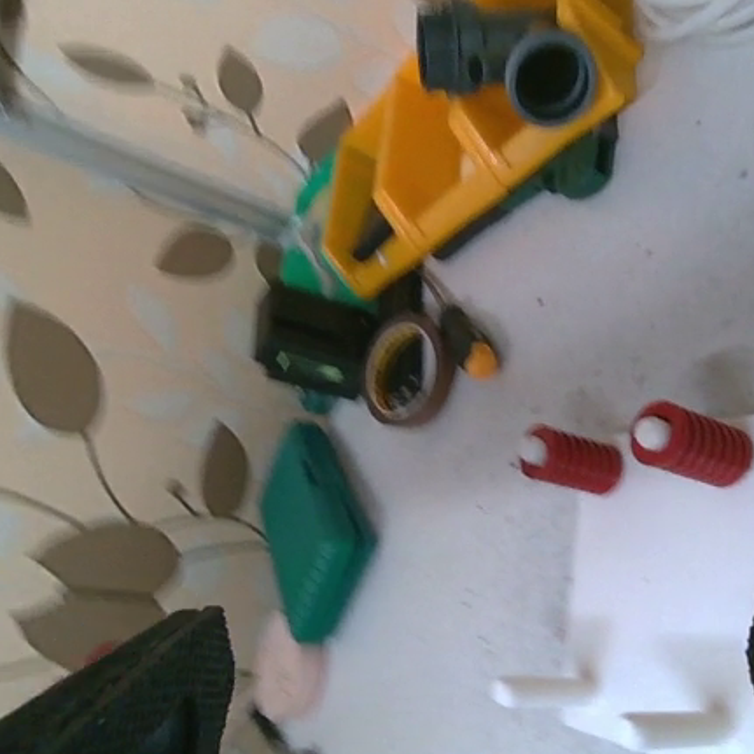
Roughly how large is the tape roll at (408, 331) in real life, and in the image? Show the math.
Real span ≈ 9.8 cm
Edges: (398, 426), (420, 315)
Span in pixels = √((420 - 398)² + (426 - 315)²) = 113 px
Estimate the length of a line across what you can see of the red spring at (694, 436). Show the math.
Real span ≈ 2.7 cm
Edges: (683, 474), (701, 416)
Span in pixels = √((701 - 683)² + (474 - 416)²) = 61 px
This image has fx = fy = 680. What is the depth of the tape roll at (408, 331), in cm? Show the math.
Distance = focal length · real span / span in pixels = 680 · 9.8 / 113 = 59.0 cm
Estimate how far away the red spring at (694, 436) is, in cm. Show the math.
Distance = focal length · real span / span in pixels = 680 · 2.7 / 61 = 30.1 cm
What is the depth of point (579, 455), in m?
0.359
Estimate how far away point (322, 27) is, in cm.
60.6
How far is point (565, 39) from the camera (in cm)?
41.0
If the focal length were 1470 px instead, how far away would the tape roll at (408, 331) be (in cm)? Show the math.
Distance = focal length · real span / span in pixels = 1470 · 9.8 / 113 = 127.5 cm
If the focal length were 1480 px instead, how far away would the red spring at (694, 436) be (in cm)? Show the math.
Distance = focal length · real span / span in pixels = 1480 · 2.7 / 61 = 65.5 cm
